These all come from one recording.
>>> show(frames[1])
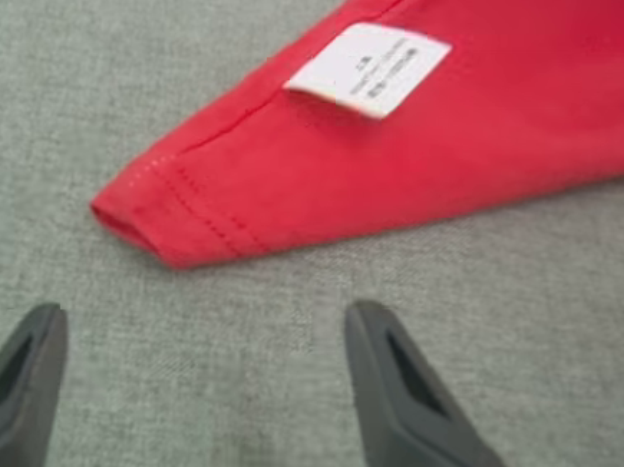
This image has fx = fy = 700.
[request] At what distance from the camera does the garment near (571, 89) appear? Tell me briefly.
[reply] The depth of the garment near (571, 89) is 22.8 cm.
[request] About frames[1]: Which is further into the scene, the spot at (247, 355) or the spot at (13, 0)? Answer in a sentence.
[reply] Measured from the camera, the farther of the spot at (247, 355) and the spot at (13, 0) is the spot at (13, 0).
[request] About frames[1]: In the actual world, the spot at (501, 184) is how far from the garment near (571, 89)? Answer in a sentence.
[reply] In the real scene, the spot at (501, 184) and the garment near (571, 89) are separated by 5.7 cm, point to point.
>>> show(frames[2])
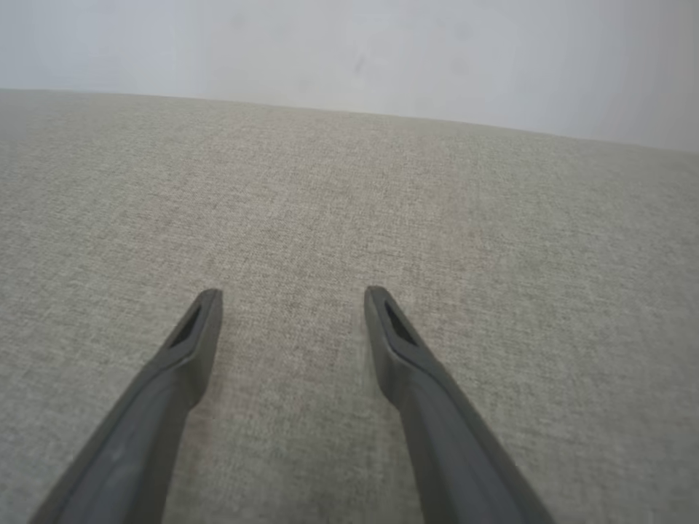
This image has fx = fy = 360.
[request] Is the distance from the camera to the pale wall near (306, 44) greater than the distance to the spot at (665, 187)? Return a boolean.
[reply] true
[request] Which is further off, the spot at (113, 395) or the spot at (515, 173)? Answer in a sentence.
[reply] Of the spot at (113, 395) and the spot at (515, 173), the one sitting further away is the spot at (515, 173).
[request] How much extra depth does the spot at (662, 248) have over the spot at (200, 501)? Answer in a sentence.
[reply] From the camera, the spot at (662, 248) is more distant than the spot at (200, 501) by 7.8 cm.
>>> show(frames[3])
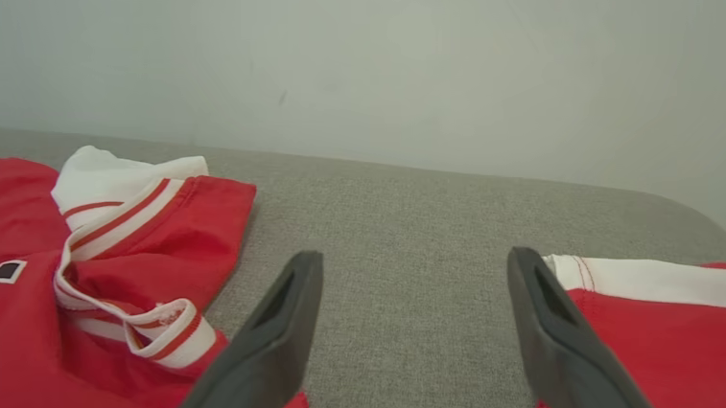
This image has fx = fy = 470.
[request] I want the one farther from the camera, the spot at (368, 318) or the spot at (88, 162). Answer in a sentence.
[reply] Between the spot at (88, 162) and the spot at (368, 318), the one that lies farther from the camera is the spot at (88, 162).
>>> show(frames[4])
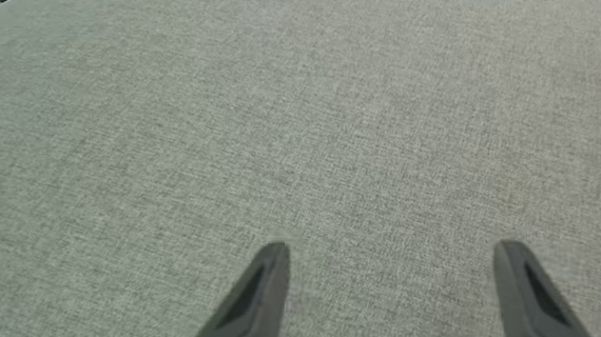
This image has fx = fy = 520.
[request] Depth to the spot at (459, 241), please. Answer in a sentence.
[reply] Along the camera's viewing axis, the spot at (459, 241) is 16.6 cm out.
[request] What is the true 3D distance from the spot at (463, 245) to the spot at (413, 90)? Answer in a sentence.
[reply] In the real scene, the spot at (463, 245) and the spot at (413, 90) are separated by 8.2 cm, point to point.
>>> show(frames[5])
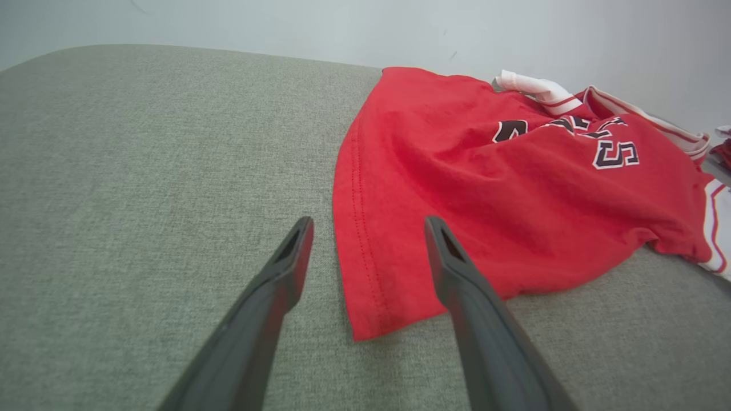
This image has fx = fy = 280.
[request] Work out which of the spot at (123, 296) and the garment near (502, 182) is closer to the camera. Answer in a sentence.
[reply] Looking at the spot at (123, 296) and the garment near (502, 182), the camera sits closer to the spot at (123, 296).
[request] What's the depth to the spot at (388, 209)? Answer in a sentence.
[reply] Looking through the camera, the spot at (388, 209) is about 16.8 cm away.
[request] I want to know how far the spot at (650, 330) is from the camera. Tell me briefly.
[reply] The spot at (650, 330) sits 15.2 cm from the camera.
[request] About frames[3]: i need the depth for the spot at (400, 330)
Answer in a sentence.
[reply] The spot at (400, 330) has a depth from the camera of 23.8 cm.
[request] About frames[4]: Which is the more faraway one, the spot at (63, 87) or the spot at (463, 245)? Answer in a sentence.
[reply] Of the spot at (63, 87) and the spot at (463, 245), the one sitting further away is the spot at (63, 87).
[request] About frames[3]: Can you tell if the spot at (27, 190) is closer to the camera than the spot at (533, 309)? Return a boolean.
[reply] false
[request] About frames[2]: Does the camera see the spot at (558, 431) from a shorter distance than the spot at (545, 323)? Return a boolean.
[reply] true
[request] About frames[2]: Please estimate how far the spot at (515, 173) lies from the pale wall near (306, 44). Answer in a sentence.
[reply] The direct distance between the spot at (515, 173) and the pale wall near (306, 44) works out to 31.9 cm.
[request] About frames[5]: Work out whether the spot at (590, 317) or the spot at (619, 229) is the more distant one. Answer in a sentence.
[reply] For the spot at (590, 317) versus the spot at (619, 229), the deeper object is the spot at (619, 229).
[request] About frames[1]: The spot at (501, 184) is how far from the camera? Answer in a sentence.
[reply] Measured from the camera, the spot at (501, 184) is 19.0 cm away.
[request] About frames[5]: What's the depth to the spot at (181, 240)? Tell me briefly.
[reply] The camera depth at the spot at (181, 240) is 13.7 cm.
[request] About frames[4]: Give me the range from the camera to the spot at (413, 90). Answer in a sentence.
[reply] The estimated depth of the spot at (413, 90) from the camera is 22.1 cm.
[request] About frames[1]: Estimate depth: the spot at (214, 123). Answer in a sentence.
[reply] From where the picture was taken, the spot at (214, 123) is about 16.5 cm away.
